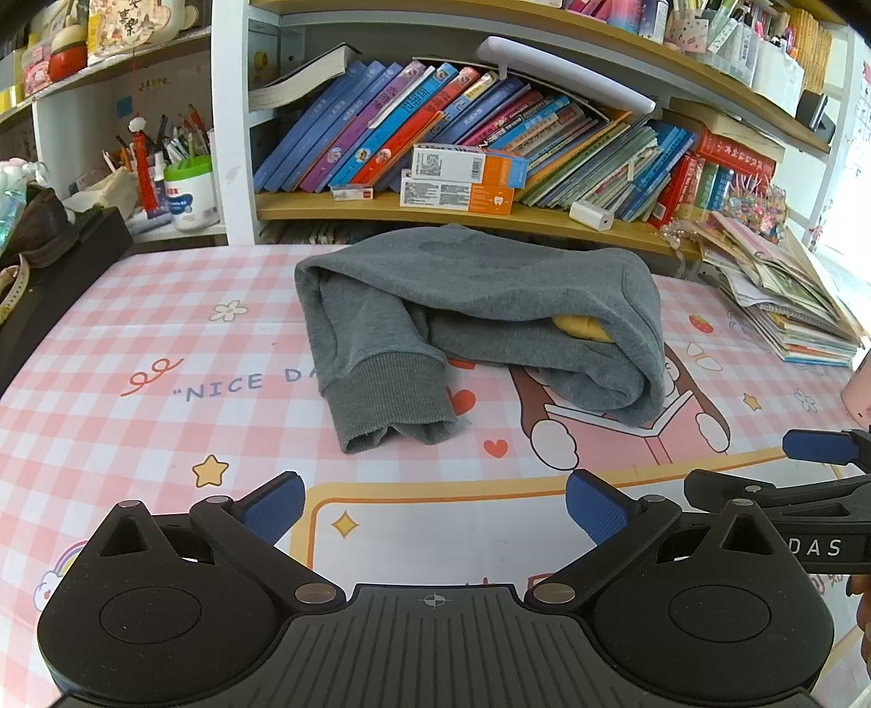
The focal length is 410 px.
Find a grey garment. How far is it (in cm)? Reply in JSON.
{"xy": [400, 298], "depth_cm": 30.2}
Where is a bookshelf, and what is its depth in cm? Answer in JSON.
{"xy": [545, 222], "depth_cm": 50.7}
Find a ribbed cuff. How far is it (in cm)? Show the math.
Position in the image: (394, 389)
Endpoints: (332, 417), (446, 389)
Size in pixels = √((446 − 332)² + (417 − 389)²) = 117 px
Real size ≈ 7.6 cm
Distance from the camera = focal length × real size ÷ size in pixels = 410 × 7.6 ÷ 117 = 26.6 cm
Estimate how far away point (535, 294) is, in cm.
27.1
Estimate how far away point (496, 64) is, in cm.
40.9
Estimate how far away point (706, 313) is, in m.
0.461
